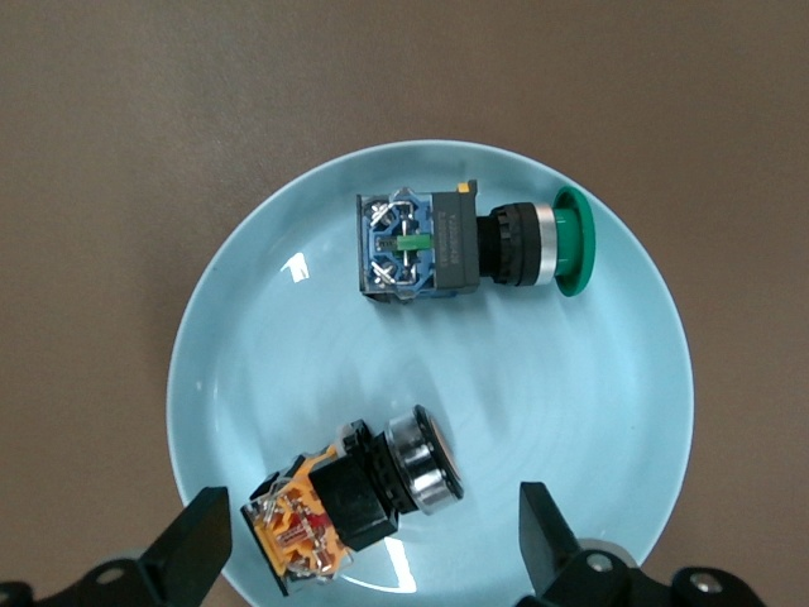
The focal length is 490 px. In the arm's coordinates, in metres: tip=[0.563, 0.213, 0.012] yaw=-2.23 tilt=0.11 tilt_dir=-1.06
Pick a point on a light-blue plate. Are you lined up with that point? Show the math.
Light-blue plate: at (546, 386)
Spot straight below the gripper: (377, 494)
Offset right in the image ≈ 0.065 m
Offset up in the image ≈ 0.032 m
Image right, in the arm's axes = (cos(yaw), sin(yaw)) = (cos(-2.23), sin(-2.23)) = (-0.612, -0.790)
Image up, in the arm's axes = (-sin(yaw), cos(yaw)) = (0.790, -0.612)
Move = offset right · image right + offset up · image up = 0.065 · (-0.612, -0.790) + 0.032 · (0.790, -0.612) = (-0.015, -0.071) m
Goal = tip + move = (0.563, 0.213) + (-0.015, -0.071) = (0.548, 0.142) m
Distance to move = √((-0.015)² + (-0.071)²) = 0.073 m
Lined up (within 0.02 m)? 0.073 ≥ 0.02, so no
